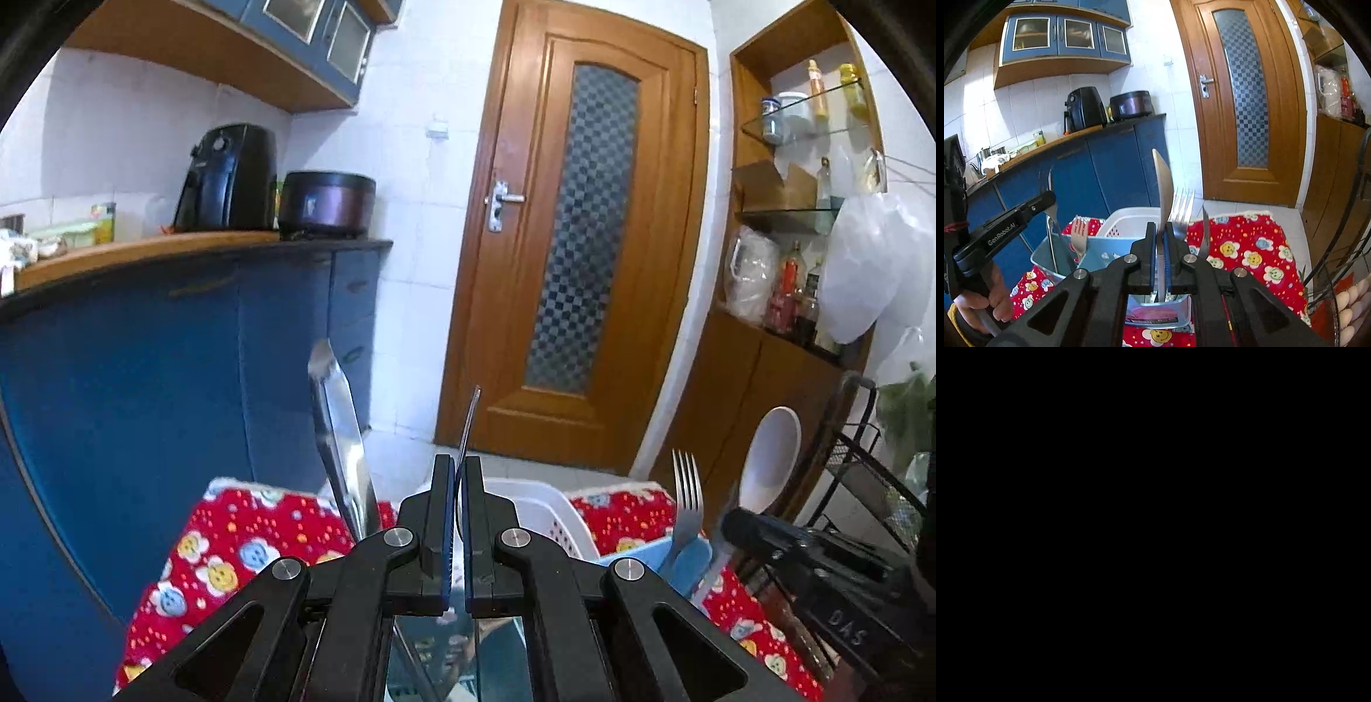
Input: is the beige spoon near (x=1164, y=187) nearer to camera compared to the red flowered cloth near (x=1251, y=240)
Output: Yes.
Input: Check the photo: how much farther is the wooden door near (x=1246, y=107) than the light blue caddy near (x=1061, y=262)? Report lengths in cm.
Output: About 73.8 centimetres.
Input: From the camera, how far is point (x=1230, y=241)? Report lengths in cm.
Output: About 28.8 centimetres.
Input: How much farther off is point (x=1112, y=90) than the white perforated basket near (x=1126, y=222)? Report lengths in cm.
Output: About 103.7 centimetres.
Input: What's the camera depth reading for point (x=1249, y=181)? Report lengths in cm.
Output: About 115.3 centimetres.
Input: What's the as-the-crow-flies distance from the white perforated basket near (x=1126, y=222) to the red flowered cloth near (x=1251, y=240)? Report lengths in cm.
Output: About 25.9 centimetres.
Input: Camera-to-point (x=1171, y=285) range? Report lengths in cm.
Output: About 6.5 centimetres.
